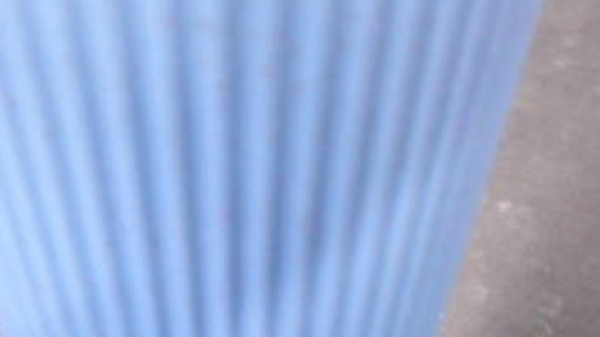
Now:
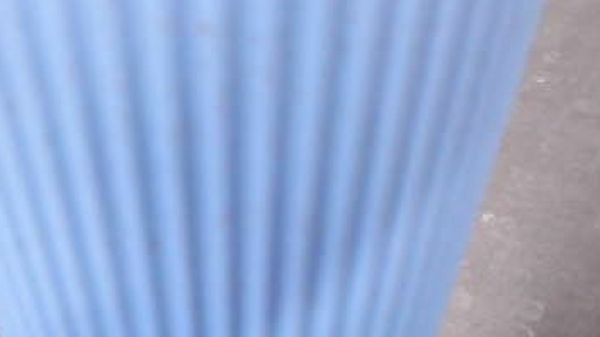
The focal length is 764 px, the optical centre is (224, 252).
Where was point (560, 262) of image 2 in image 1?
[579, 256]
